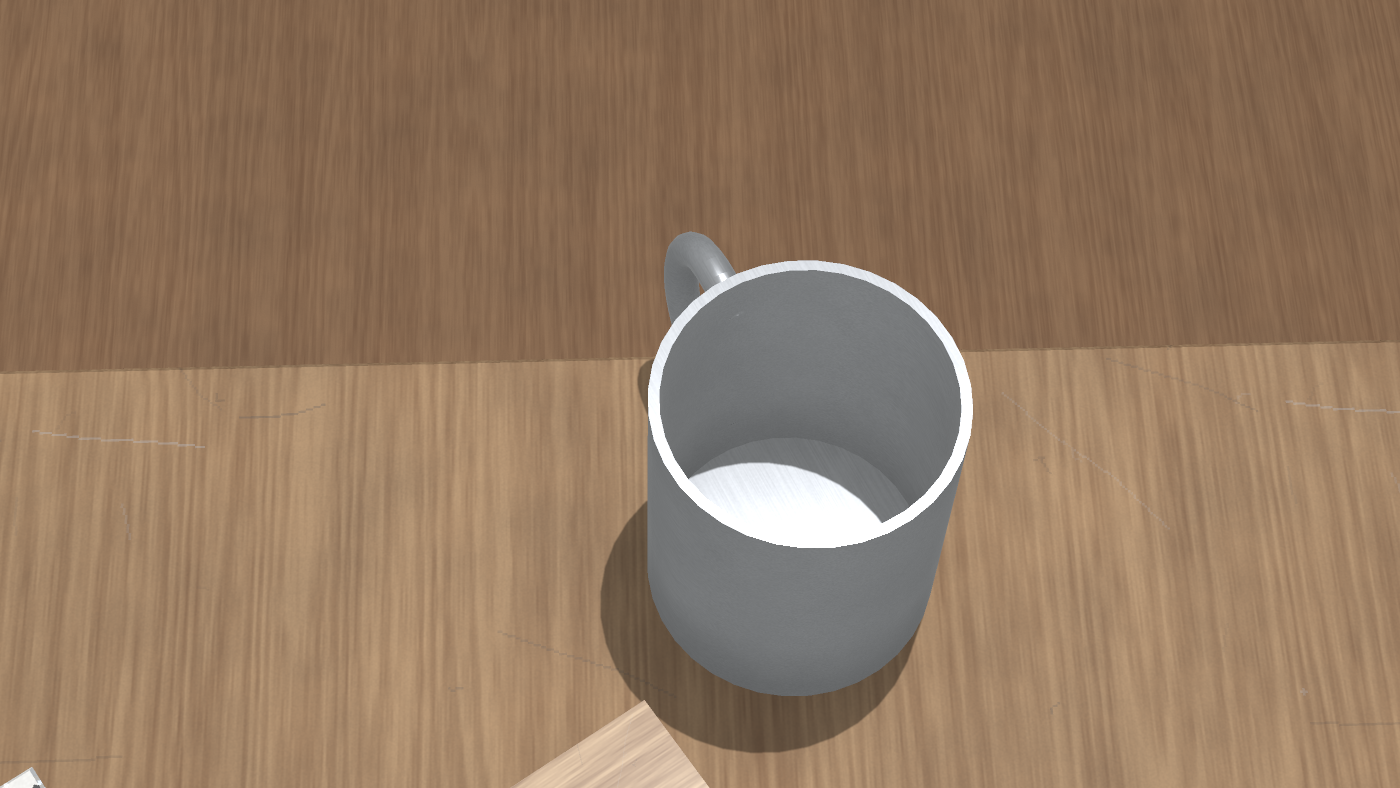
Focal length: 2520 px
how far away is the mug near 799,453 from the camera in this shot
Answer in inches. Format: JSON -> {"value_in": 29.8}
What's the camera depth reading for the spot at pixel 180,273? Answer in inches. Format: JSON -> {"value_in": 67.2}
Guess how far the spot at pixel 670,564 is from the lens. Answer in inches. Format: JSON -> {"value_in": 27.2}
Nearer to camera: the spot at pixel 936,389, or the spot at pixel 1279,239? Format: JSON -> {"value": "spot at pixel 936,389"}
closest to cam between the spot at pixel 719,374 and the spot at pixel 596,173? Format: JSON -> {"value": "spot at pixel 719,374"}
